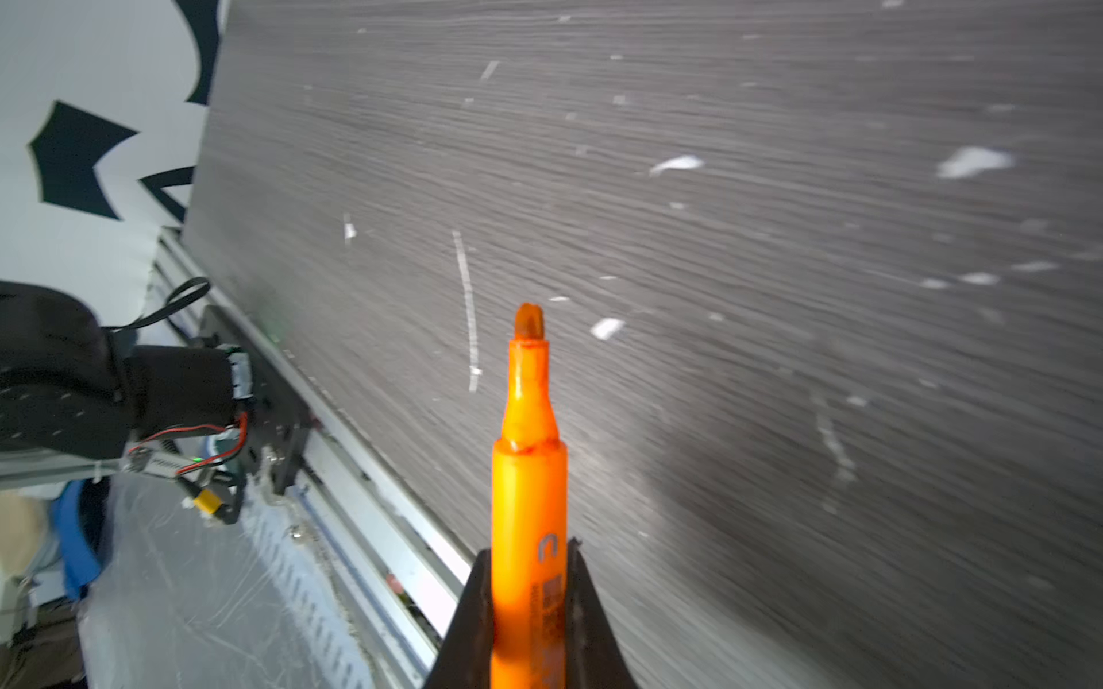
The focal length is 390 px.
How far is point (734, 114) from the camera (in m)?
0.130
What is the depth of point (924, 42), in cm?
10.6
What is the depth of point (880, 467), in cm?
10.5
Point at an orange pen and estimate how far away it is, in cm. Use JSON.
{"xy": [530, 453], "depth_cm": 7.0}
